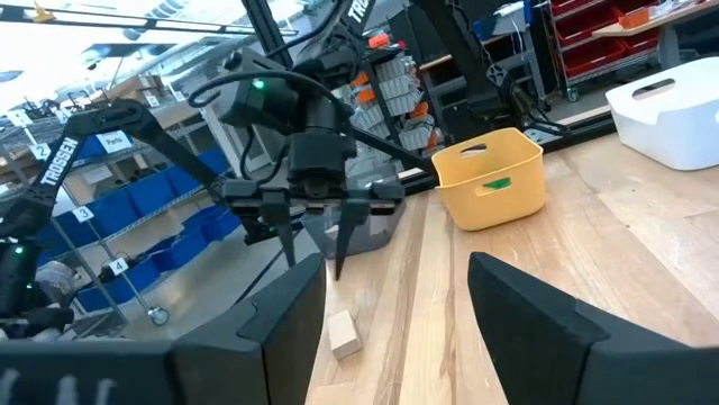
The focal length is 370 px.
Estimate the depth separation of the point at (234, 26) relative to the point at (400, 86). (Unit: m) Approximately 1.88 m
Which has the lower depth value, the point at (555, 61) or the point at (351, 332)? The point at (351, 332)
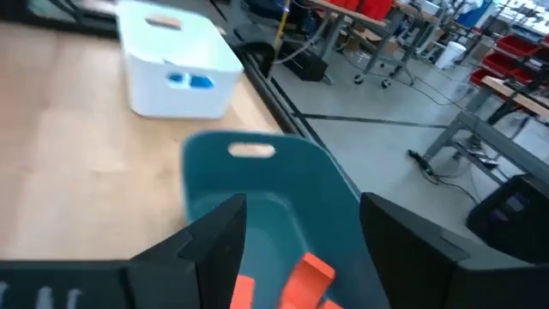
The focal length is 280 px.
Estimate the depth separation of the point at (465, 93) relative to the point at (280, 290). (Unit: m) Approximately 4.40 m
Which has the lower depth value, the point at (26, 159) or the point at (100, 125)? The point at (26, 159)
